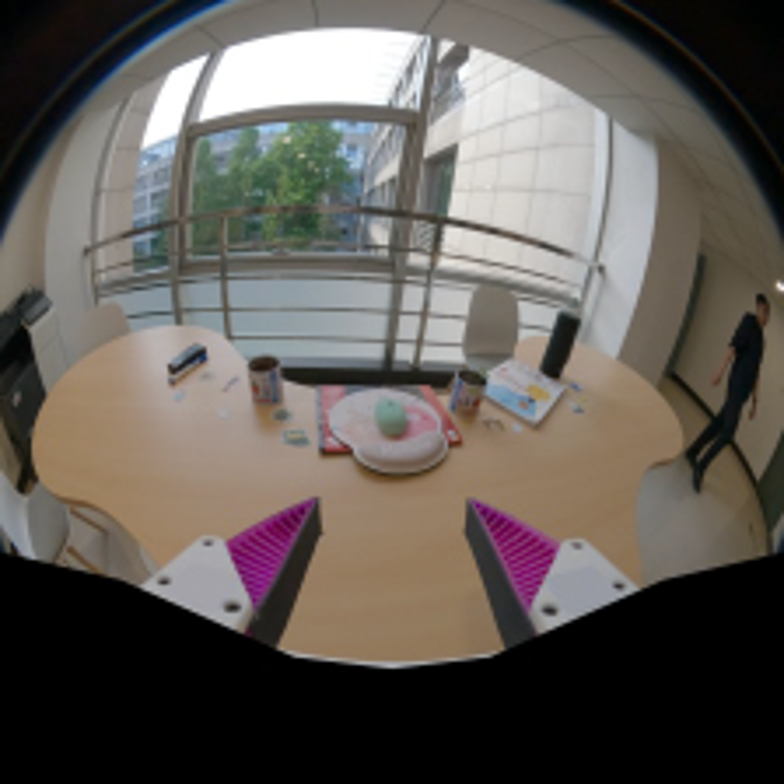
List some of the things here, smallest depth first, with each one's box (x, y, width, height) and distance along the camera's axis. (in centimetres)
patterned cup: [248, 357, 36, 45], 57.4 cm
light green apple: [374, 399, 32, 39], 59.2 cm
patterned cup: [448, 371, 38, 42], 63.5 cm
red book: [315, 385, 147, 70], 66.3 cm
white book: [486, 360, 81, 67], 79.6 cm
black cylindrical speaker: [539, 312, 42, 66], 81.8 cm
white chair: [462, 284, 56, 87], 160.1 cm

